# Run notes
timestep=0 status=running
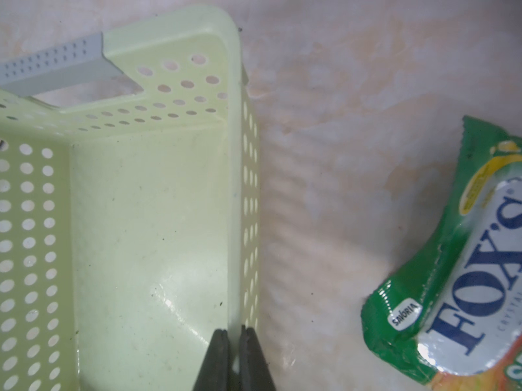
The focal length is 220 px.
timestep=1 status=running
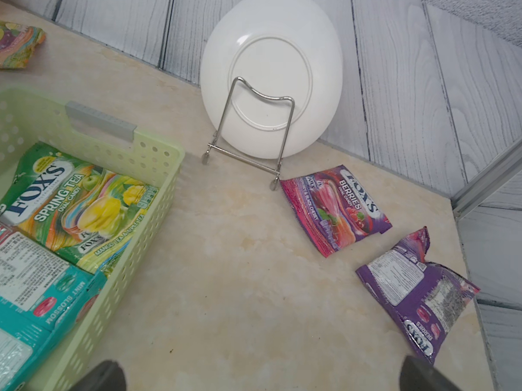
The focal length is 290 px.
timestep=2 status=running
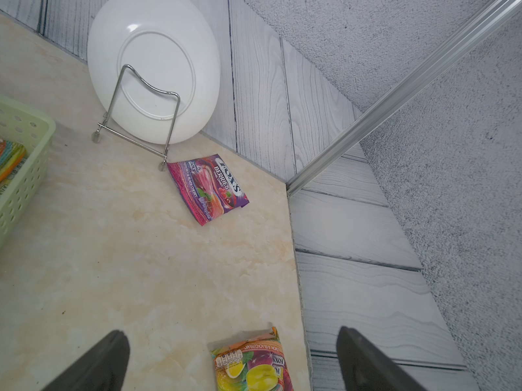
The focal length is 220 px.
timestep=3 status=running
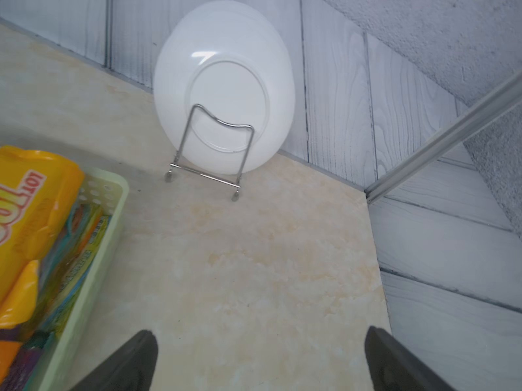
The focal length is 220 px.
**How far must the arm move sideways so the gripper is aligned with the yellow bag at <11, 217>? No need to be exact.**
19 centimeters to the left

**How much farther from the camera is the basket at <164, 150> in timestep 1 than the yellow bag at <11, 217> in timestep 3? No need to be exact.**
18 centimeters

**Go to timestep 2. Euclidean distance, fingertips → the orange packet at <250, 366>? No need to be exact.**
around 26 centimeters

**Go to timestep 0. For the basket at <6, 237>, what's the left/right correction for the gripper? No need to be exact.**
19 centimeters to the left

